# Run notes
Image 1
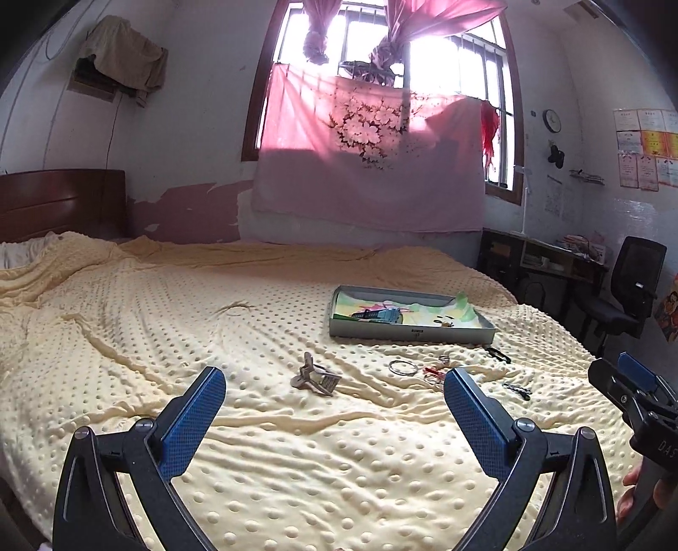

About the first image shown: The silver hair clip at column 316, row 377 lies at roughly 12.7 inches from the camera.
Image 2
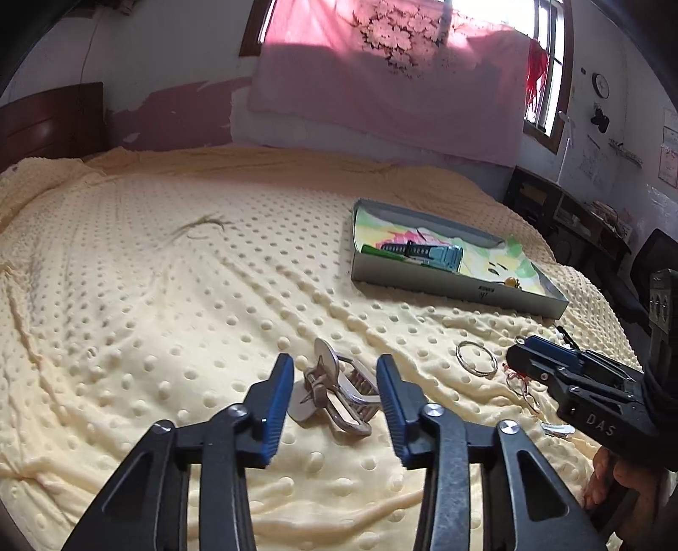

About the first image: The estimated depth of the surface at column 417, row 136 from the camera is 47.5 inches.
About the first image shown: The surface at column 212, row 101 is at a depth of 42.8 inches.
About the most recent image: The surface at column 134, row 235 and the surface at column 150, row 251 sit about 2.8 inches from each other.
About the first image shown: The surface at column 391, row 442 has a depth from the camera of 8.8 inches.
